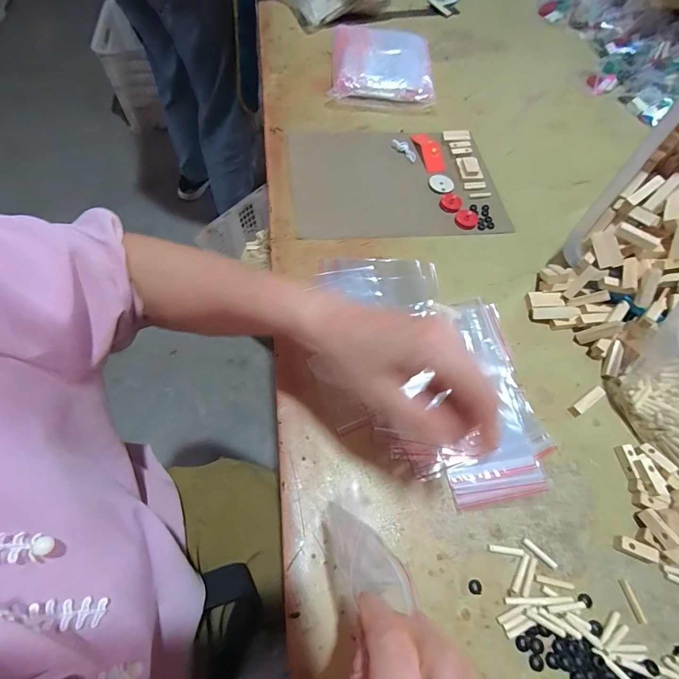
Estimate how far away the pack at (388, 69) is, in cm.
63.8
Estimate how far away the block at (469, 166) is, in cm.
53.8
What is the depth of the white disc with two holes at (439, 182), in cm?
52.6
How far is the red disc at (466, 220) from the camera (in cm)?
49.4
